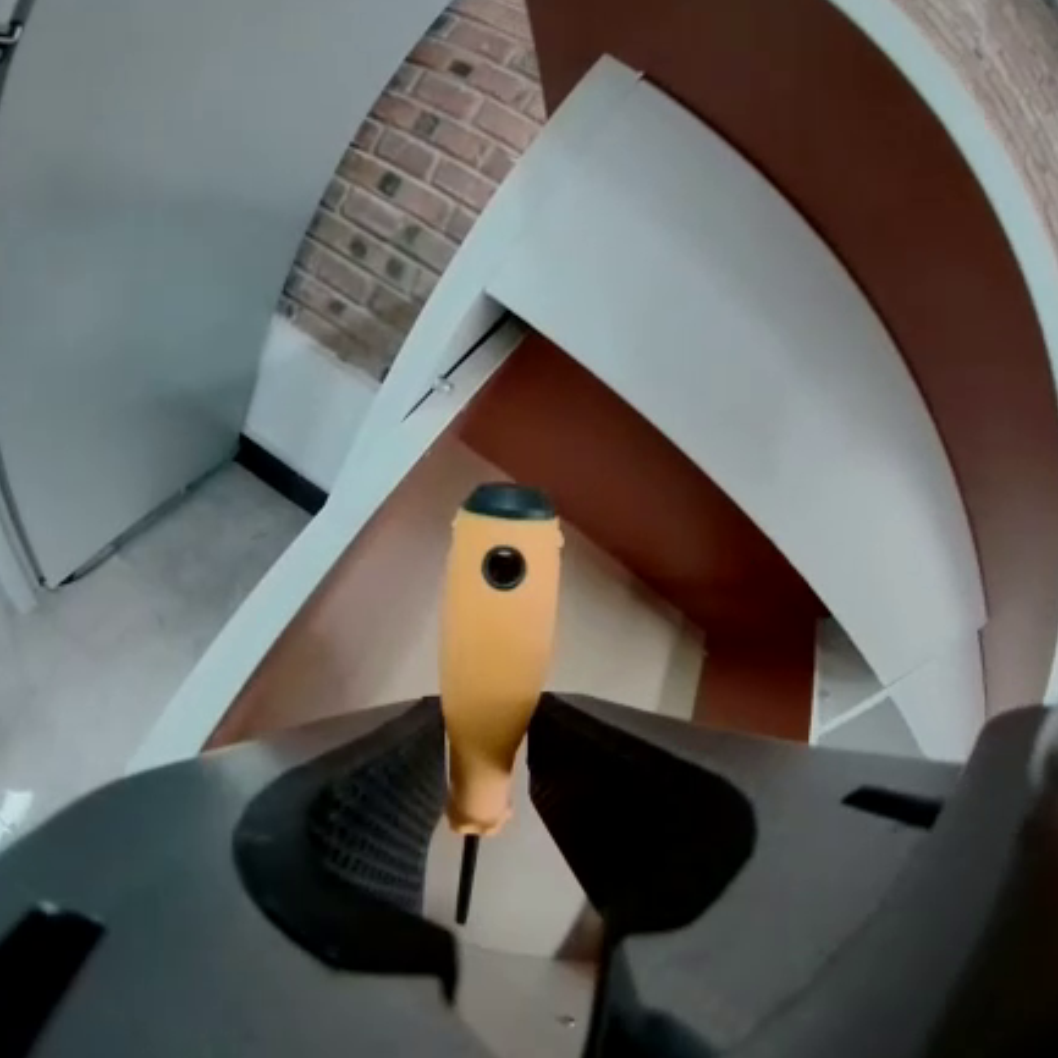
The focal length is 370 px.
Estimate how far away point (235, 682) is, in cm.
8.2
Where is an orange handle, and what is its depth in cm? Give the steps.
Pixel: (507, 553)
Edge pixels: (440, 653), (549, 665)
Size in pixels = √((549 - 440)² + (665 - 653)²) = 110 px
True size ≈ 2.8 cm
Depth = focal length × true size / size in pixels = 370 × 2.8 / 110 = 9.4 cm
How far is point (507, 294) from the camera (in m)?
0.101
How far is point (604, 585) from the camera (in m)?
0.267
